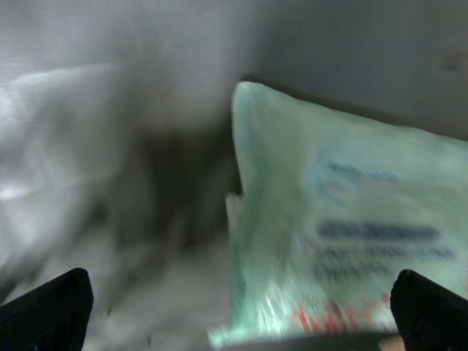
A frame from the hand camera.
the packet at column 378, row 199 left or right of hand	Right.
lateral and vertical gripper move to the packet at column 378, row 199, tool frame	Right 0.041 m, up 0.026 m.
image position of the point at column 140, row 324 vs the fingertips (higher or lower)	Lower.
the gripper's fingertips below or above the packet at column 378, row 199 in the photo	Below.
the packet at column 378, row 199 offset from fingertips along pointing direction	0.008 m.
